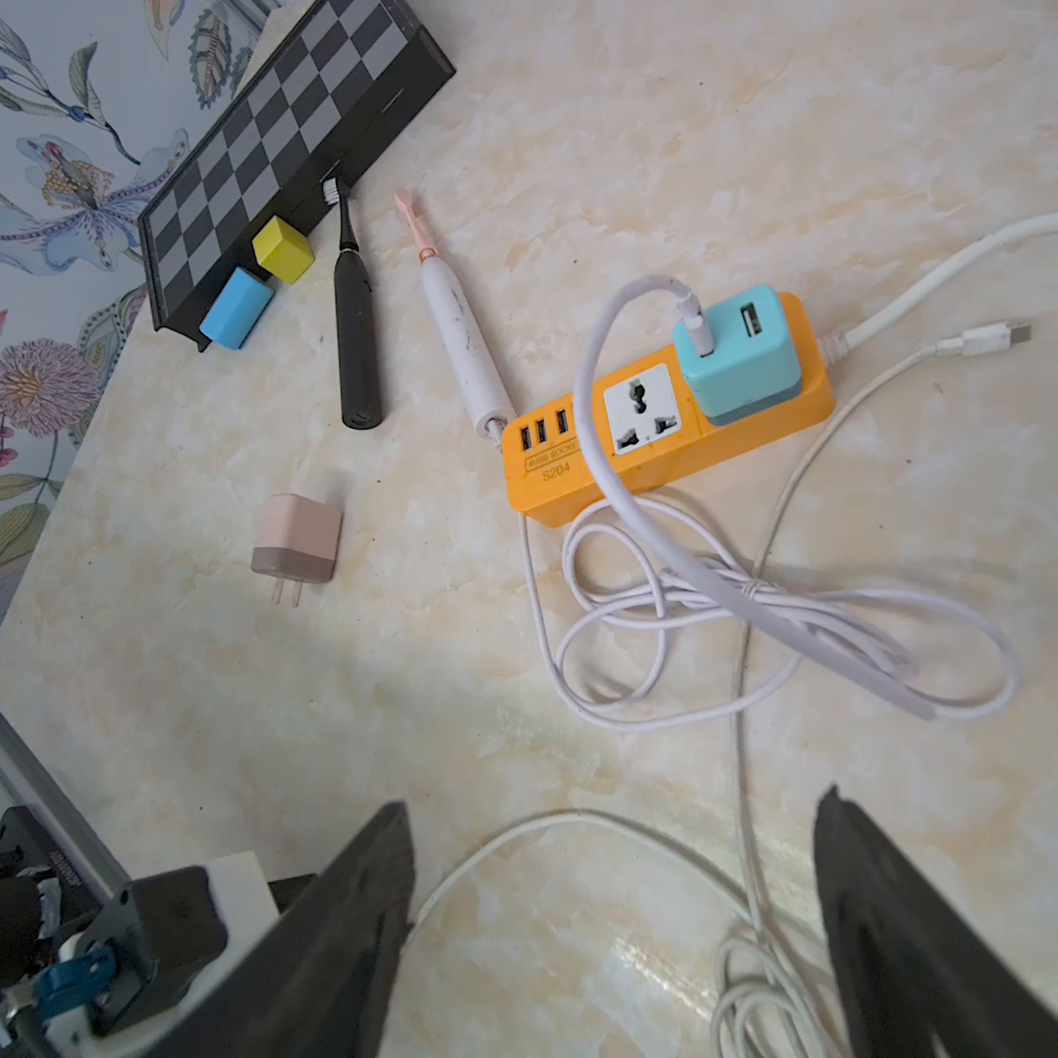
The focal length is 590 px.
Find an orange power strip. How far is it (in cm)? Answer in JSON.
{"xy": [551, 487], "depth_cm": 28.7}
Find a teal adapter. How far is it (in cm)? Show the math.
Pixel: (745, 376)
Endpoints: (718, 303), (760, 410)
Apparent span = sqrt((760 - 718)^2 + (410 - 303)^2) = 115 px
True span ≈ 4.4 cm
Depth = focal length * true span / apparent span = 590 * 4.4 / 115 = 22.6 cm
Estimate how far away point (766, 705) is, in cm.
25.0
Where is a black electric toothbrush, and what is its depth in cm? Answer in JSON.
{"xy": [357, 332], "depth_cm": 40.0}
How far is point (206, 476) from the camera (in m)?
0.468
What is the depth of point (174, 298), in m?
0.487
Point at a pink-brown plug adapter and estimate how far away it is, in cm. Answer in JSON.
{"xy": [298, 534], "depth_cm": 35.9}
